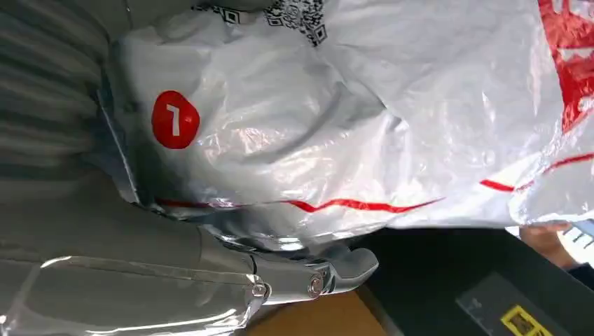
checking depth order, the point at [403, 254] or the point at [445, 318] nearer the camera? Should be the point at [445, 318].
what depth is the point at [324, 313] at
(in cm) A rough figure will do. Maybe 30 cm.
I need to know which is nearer the camera, the point at [462, 315] or the point at [324, 306]. The point at [462, 315], it seems.
Kindly provide the distance between the point at [445, 318] and the point at [324, 306]. (in cm) A rough figure will do. roughly 11 cm
From where this photo was taken, how far away is the point at [352, 302] in cm? A rough figure will do. Looks like 31 cm.
Tell me how far into the scene the point at [405, 252] sits, measured from the camera. (in cm) A rough figure will do. It's about 29 cm away.
